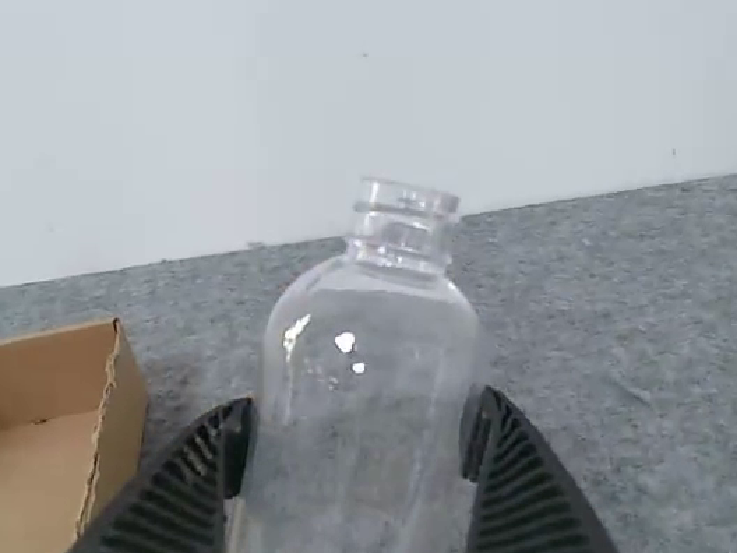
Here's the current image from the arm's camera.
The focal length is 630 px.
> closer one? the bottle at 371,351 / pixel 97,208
The bottle at 371,351 is in front.
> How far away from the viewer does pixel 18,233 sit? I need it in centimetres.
It's about 45.7 centimetres away.
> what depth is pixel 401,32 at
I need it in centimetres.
Roughly 42.2 centimetres.
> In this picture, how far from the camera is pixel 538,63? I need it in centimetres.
It's 44.2 centimetres away.
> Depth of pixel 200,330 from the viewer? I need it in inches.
15.9 inches.
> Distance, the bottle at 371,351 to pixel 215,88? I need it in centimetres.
Just about 35.0 centimetres.
